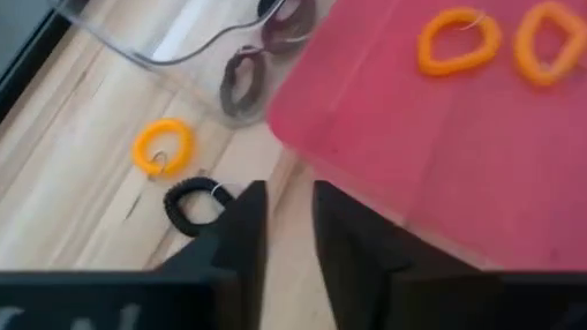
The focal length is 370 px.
From the image, the width of the orange keychain at (550, 9) is estimated at 42 mm.
